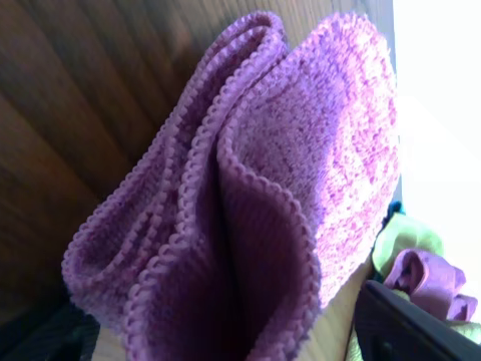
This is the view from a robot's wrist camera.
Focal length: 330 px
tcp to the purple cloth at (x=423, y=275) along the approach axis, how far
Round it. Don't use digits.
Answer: Ten inches.
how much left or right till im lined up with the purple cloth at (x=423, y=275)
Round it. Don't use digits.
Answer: Right by ten inches.
